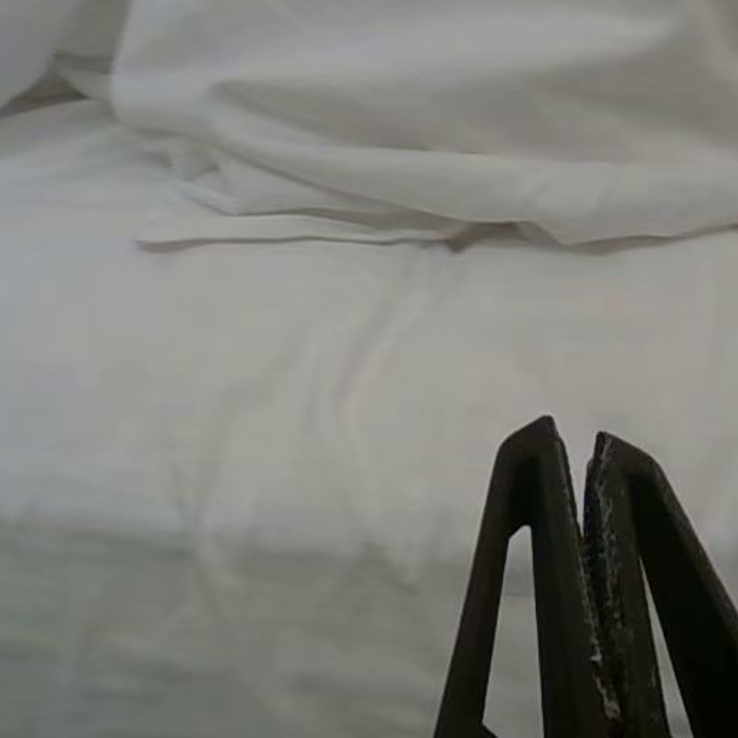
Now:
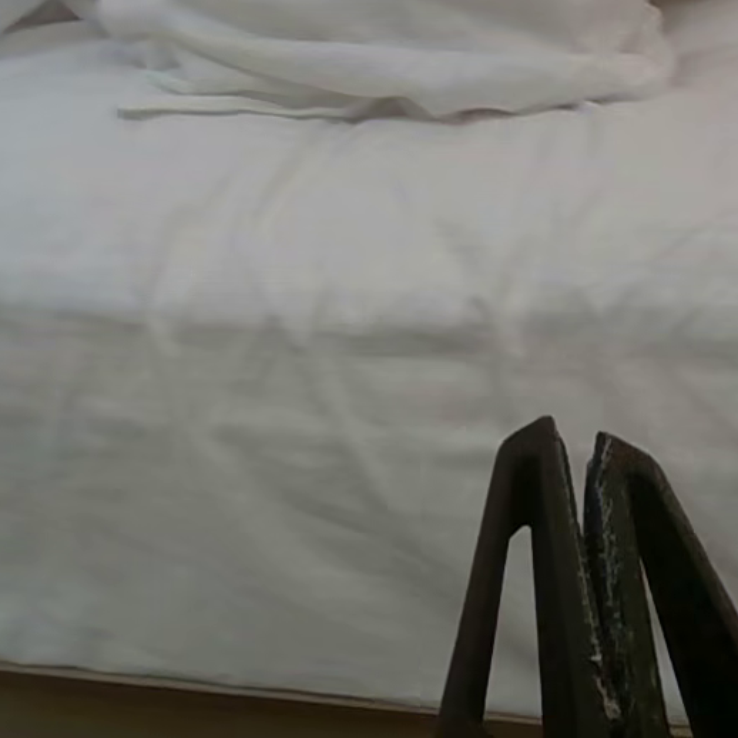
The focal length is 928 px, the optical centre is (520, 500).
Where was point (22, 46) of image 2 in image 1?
[15, 133]
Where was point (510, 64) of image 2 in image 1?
[672, 179]
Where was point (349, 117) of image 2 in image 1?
[449, 241]
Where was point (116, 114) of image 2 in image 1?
[138, 247]
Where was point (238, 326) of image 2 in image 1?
[323, 555]
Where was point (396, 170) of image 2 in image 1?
[526, 325]
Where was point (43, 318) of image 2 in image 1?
[53, 538]
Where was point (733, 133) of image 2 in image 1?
out of view
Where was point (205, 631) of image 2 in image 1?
out of view
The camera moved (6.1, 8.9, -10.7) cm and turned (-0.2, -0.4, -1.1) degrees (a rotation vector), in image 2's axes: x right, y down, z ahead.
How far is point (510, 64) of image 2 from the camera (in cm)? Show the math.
Same point in image 1: (672, 179)
Lens distortion: small
With the camera's turn undone = (672, 179) rotated by (0.2, 0.4, 1.1) degrees = (685, 178)
Parallax in x = 685 - 510 = 175 px
Pixels from centre = 685 - 520 = 165 px
Depth = (focal length * move right - pixels from centre * move ahead) / parallax = (928 * 6.1 - 165 * (-10.7)) / 175 = (5660.8 - (-1765.5)) / 175 = 7426.3 / 175 = 42.4 cm
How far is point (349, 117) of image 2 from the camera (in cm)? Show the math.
Same point in image 1: (449, 241)
Lens distortion: small
With the camera's turn undone = (449, 241) rotated by (0.2, 0.4, 1.1) degrees = (460, 236)
Parallax in y = 236 - 117 = 119 px
Pixels from centre = 236 - 500 = -264 px
Depth = (focal length * move down - pixels from centre * move ahead) / parallax = (928 * 8.9 - (-264) * (-10.7)) / 119 = (8259.2 - 2824.8) / 119 = 5434.4 / 119 = 45.7 cm
